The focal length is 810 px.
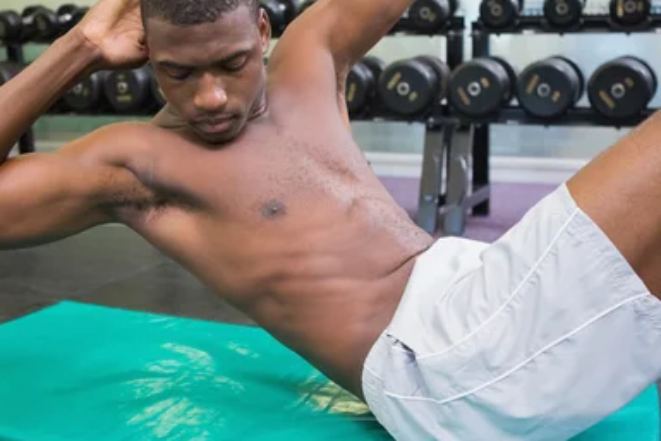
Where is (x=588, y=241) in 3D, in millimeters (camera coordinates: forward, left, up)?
(1098, -341, -27)

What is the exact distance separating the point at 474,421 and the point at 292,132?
0.56m

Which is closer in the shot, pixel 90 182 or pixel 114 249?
pixel 90 182

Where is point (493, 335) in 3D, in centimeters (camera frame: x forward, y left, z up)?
(117, -23, -16)

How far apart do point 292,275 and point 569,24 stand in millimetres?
3334

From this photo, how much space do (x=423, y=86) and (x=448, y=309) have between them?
2.84 metres

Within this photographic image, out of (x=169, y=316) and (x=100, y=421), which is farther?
(x=169, y=316)

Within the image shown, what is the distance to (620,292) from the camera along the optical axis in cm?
110

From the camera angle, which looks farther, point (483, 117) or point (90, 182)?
point (483, 117)

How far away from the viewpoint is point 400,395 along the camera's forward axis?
130 centimetres

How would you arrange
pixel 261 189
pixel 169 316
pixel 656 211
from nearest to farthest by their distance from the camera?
pixel 656 211 < pixel 261 189 < pixel 169 316

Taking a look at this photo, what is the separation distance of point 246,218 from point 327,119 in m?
0.25

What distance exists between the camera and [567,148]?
225 inches

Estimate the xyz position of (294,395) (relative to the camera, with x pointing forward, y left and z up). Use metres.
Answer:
(1.67, 0.07, -0.36)

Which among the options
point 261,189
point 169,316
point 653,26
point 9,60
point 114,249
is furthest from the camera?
point 9,60

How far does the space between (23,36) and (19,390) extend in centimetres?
437

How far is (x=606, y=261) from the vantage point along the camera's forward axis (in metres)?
1.09

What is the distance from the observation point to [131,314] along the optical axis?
2.25 meters

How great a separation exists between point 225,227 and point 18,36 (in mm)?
4723

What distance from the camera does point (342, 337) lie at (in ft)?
4.51

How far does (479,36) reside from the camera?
4554mm

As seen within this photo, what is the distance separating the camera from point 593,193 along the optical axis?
1.11 m

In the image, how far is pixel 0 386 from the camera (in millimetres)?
1700
